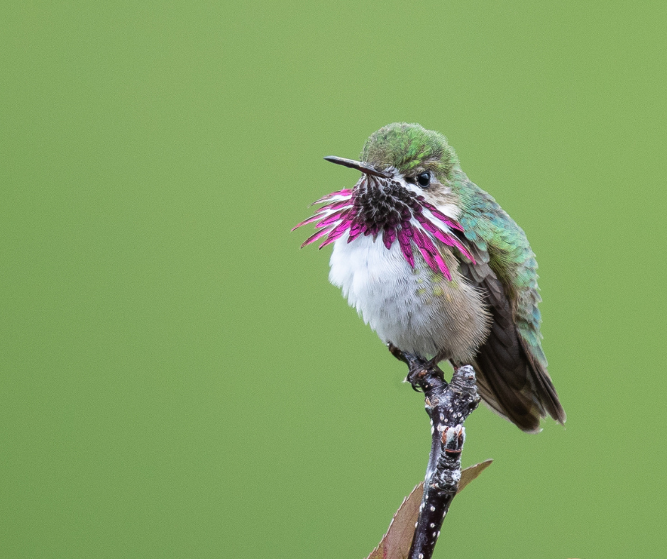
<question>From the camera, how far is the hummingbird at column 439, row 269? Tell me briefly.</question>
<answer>Roughly 7.9 in.</answer>
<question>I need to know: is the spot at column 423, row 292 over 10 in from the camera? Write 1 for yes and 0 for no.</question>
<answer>0</answer>
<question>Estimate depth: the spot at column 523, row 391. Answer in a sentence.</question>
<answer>The camera is 8.6 in from the spot at column 523, row 391.</answer>
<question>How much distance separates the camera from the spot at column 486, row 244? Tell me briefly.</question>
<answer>Somewhere near 8.2 in.</answer>
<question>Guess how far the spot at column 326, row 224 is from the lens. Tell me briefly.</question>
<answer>Looks like 7.9 in.</answer>
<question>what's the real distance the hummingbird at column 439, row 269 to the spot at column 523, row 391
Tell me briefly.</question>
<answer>1.3 in or so.</answer>
